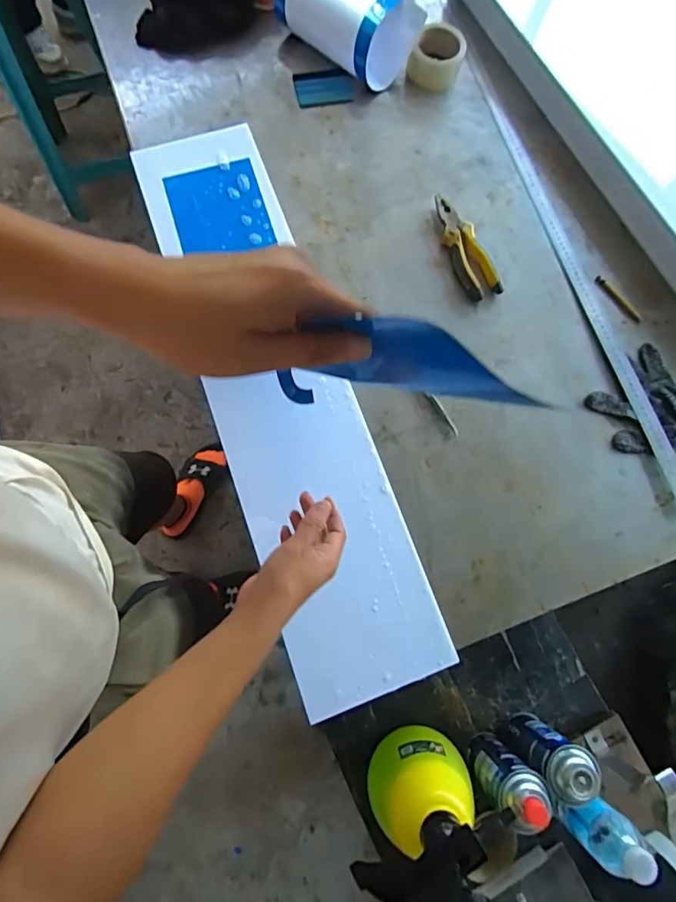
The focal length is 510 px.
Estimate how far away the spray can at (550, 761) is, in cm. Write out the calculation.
Edge pixels: (519, 713), (591, 800)
Actual size across the line of sight ≈ 15.6 cm
Size in pixels = √((591 - 519)² + (800 - 713)²) = 113 px
Distance = focal length · actual size / size in pixels = 510 · 15.6 / 113 = 70.4 cm
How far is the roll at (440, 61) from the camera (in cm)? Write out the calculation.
Edge pixels: (451, 25), (421, 89)
Actual size across the line of sight ≈ 12.3 cm
Size in pixels = √((451 - 421)² + (89 - 25)²) = 71 px
Distance = focal length · actual size / size in pixels = 510 · 12.3 / 71 = 88.4 cm
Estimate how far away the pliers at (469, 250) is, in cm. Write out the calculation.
Edge pixels: (435, 195), (485, 295)
Actual size across the line of sight ≈ 17.9 cm
Size in pixels = √((485 - 435)² + (295 - 195)²) = 112 px
Distance = focal length · actual size / size in pixels = 510 · 17.9 / 112 = 81.5 cm
